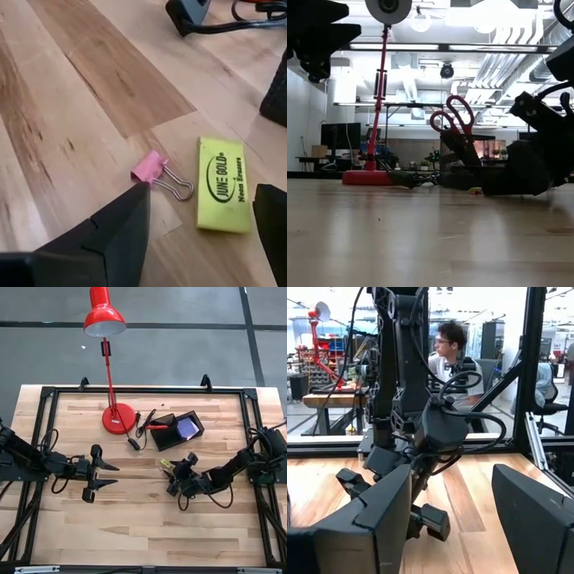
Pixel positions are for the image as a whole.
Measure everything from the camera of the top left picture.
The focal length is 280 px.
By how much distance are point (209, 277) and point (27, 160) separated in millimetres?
87

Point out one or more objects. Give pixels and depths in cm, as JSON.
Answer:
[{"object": "black switch", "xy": [194, 4], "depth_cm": 19.5}, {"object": "yellow eraser", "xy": [224, 194], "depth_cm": 10.8}, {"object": "pink binder clip", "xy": [155, 172], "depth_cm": 12.1}]

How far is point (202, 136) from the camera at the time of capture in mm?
139

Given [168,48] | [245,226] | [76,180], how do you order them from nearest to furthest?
1. [245,226]
2. [76,180]
3. [168,48]

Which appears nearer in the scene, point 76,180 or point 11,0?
point 76,180

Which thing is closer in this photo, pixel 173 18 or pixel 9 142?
pixel 9 142

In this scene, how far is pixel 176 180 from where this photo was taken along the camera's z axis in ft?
0.40

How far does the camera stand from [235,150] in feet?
0.40

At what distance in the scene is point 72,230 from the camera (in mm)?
69

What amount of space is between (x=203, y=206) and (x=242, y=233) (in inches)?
0.75

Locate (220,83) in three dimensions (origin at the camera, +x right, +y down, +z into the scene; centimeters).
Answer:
(4.7, -3.6, 16.8)

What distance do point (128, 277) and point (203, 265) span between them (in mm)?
33

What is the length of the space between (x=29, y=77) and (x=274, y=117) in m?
0.14

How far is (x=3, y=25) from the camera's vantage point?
7.88 inches

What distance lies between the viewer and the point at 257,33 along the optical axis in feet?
0.70

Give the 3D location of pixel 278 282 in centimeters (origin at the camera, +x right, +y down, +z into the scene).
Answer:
(4.1, 4.2, 8.2)

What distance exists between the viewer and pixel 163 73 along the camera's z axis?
0.17 metres

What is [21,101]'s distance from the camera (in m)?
0.15
